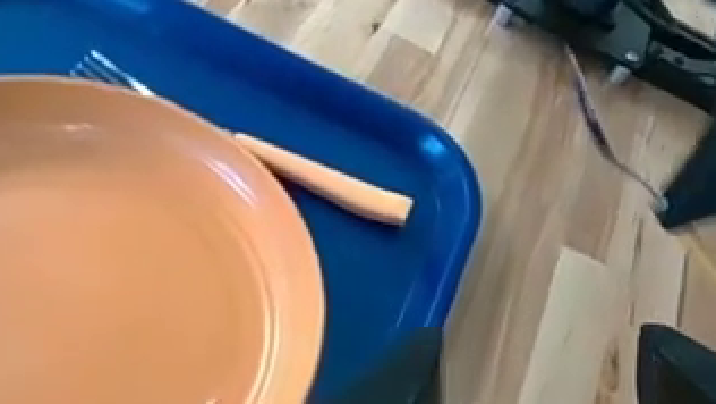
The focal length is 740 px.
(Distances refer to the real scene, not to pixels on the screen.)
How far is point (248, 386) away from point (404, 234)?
5.44 inches

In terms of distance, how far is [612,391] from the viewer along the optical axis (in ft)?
1.367

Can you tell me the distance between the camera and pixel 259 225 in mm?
406

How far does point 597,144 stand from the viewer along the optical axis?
0.538 meters

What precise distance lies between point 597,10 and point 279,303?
1.186ft

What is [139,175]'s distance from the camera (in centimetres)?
42.3

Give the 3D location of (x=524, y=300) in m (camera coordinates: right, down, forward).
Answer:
(0.103, 0.061, 0.443)

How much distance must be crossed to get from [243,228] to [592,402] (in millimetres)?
222

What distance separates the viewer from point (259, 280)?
1.300 ft

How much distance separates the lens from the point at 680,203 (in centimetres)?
34.8

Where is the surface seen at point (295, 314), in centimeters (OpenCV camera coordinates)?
(-2.9, 5.6, 37.4)

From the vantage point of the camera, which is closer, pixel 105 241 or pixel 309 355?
pixel 309 355

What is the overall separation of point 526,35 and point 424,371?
546mm

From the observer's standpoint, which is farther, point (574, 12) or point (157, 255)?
point (574, 12)

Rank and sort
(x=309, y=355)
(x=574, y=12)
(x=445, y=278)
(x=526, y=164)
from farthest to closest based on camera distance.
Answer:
(x=574, y=12) → (x=526, y=164) → (x=445, y=278) → (x=309, y=355)

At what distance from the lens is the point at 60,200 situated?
16.05 inches

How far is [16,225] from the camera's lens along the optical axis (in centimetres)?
39.5

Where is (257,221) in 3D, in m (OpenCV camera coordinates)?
(-0.052, 0.011, 0.407)

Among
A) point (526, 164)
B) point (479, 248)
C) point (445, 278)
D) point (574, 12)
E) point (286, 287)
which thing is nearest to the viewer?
point (286, 287)

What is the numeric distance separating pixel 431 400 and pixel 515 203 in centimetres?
41.1

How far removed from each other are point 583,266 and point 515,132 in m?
0.114

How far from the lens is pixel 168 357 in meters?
0.370

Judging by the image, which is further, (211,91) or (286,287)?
(211,91)
